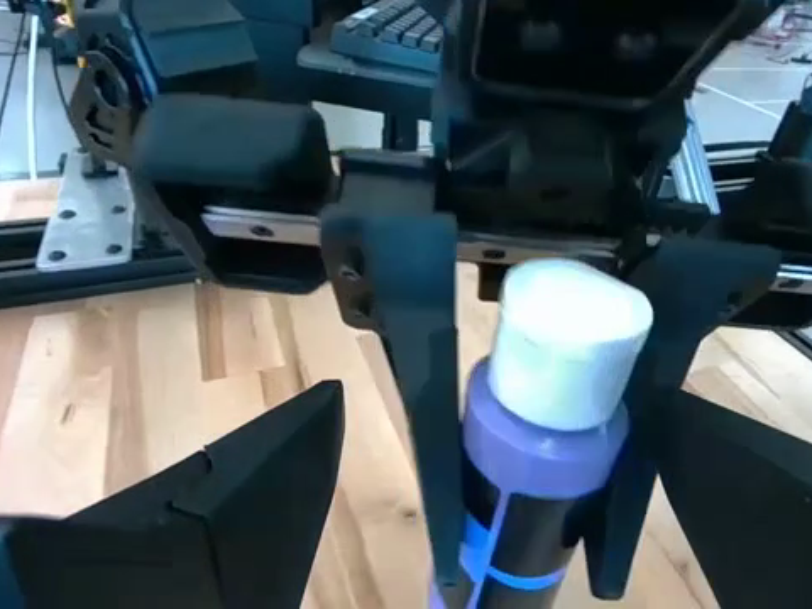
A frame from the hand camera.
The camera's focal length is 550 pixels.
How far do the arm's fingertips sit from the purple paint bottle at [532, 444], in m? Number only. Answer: 0.013
